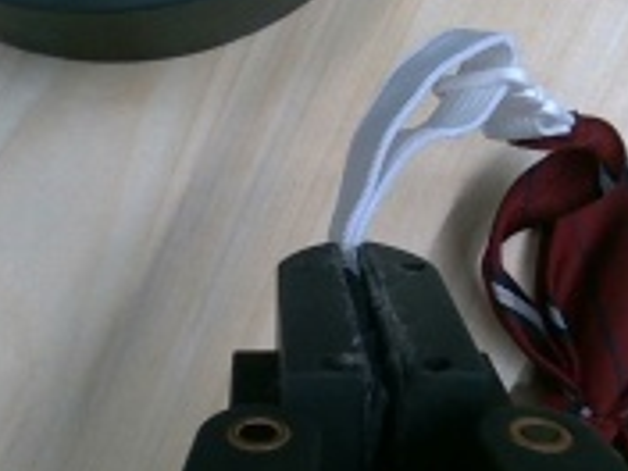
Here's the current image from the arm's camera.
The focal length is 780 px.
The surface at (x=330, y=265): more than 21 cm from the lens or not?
no
